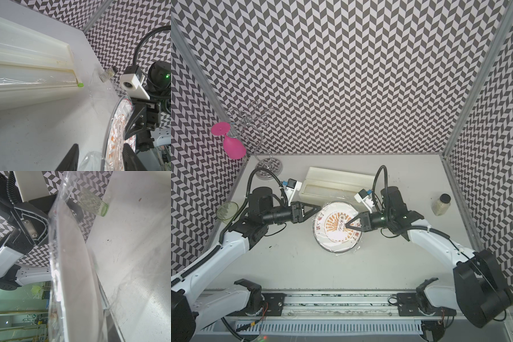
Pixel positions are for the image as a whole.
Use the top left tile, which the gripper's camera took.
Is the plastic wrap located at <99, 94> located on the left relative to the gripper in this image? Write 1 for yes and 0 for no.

0

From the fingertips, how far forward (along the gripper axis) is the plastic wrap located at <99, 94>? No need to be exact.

Roughly 40 centimetres

